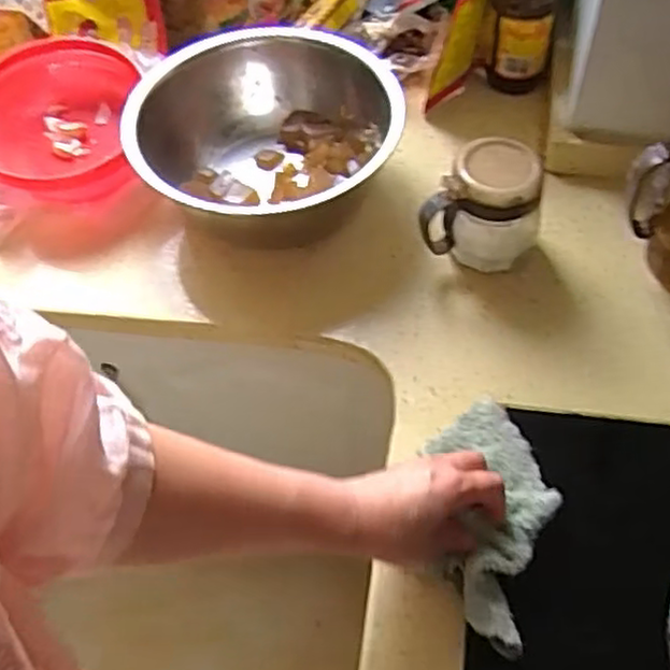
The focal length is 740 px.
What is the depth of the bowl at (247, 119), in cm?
72.4
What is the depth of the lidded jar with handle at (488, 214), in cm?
66.3
